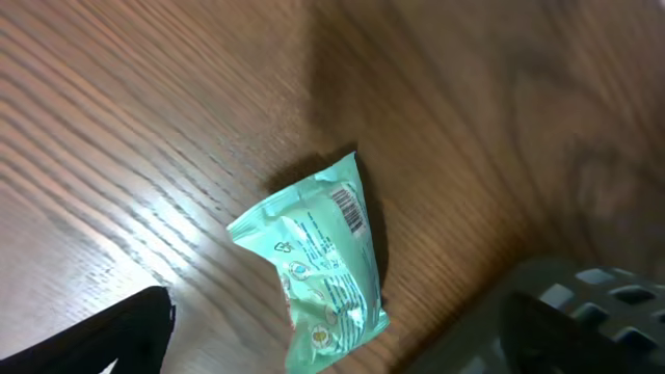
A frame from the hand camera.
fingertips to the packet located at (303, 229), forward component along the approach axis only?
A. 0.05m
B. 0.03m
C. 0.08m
C. 0.08m
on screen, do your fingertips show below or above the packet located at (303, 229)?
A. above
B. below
B. below
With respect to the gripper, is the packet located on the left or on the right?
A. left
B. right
A. left
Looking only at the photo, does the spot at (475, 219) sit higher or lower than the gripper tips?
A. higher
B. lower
A. higher
